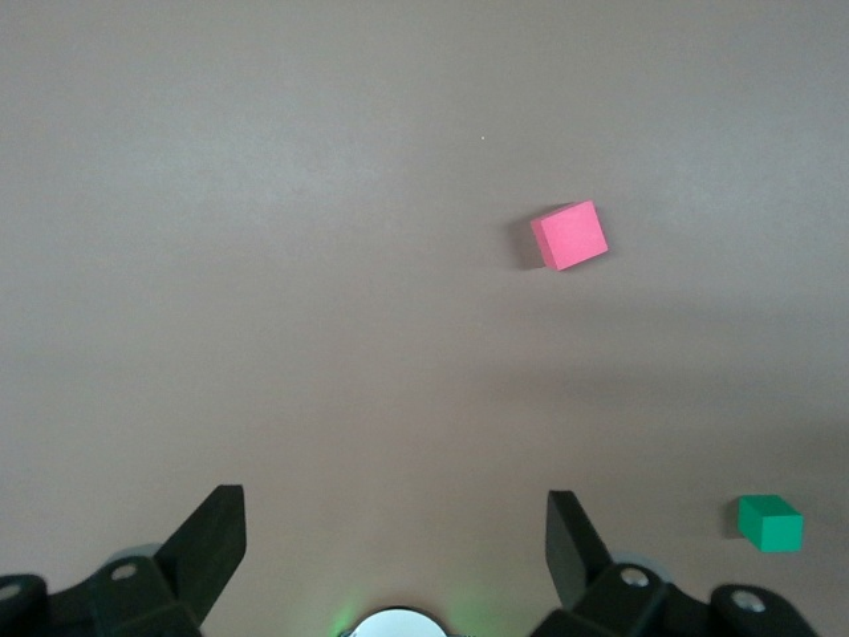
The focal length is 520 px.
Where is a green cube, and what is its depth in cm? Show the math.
Position in the image: (772, 522)
Opposite edges: (770, 495), (770, 552)
Size in the image = 552 - 495 = 57 px
Real size ≈ 7.1 cm
Distance = focal length · real size / size in the image = 520 · 7.1 / 57 = 64.8 cm
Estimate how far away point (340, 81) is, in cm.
58.6
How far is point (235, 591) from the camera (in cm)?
70.9
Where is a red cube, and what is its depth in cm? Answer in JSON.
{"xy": [569, 235], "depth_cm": 56.0}
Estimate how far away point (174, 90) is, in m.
0.589
